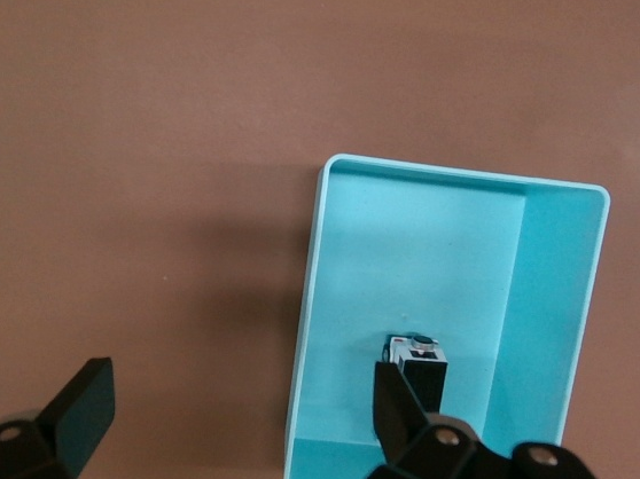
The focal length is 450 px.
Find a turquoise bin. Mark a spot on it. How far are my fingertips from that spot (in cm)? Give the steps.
Where the fingertips would meet: at (247, 372), depth ≈ 16.4 cm
Turquoise bin: at (474, 260), depth ≈ 47.2 cm
Ahead = object depth - fingertip depth = 47.2 - 16.4 = 30.8 cm
Right of the fingertips ≈ 22.2 cm
Down from the fingertips ≈ -0.7 cm
Total distance = √(ahead² + right² + down²) = √(30.8² + 22.2² + (-0.7)²) = 38.0 cm
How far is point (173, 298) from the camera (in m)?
0.464
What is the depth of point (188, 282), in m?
0.463
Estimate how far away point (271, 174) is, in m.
0.455
